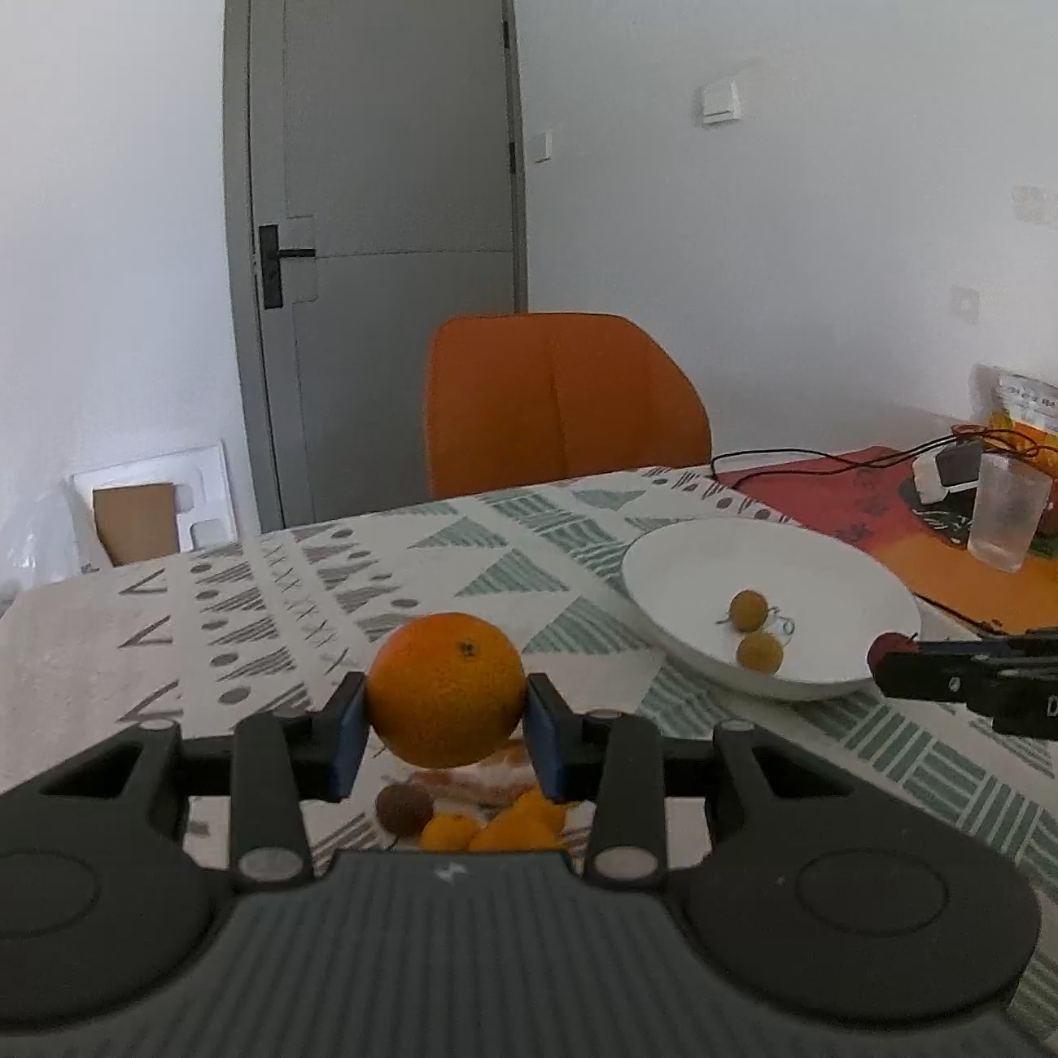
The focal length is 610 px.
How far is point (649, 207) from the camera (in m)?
1.19
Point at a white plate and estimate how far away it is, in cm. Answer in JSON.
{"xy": [684, 570], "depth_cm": 40.1}
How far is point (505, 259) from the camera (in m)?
1.71
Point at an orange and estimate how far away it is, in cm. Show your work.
Position in the image: (444, 684)
Edge pixels: (445, 614), (445, 767)
Size in the image = 767 − 614 = 153 px
Physical size ≈ 3.7 cm
Distance = focal length × physical size / size in the image = 610 × 3.7 / 153 = 14.8 cm
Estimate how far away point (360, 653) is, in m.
0.35
